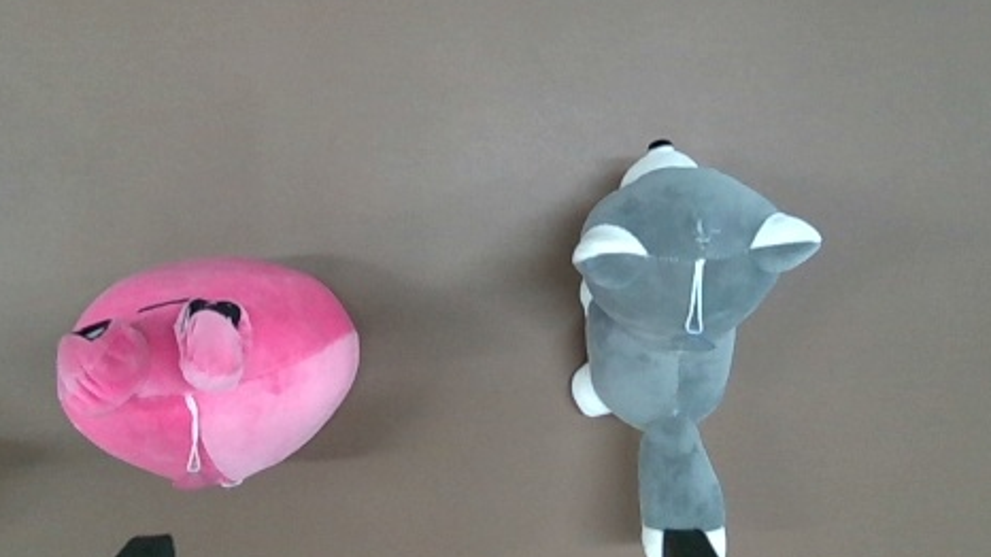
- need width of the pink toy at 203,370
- Roughly 15.2 centimeters.
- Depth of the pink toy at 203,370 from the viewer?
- I'd say 42.6 centimeters.
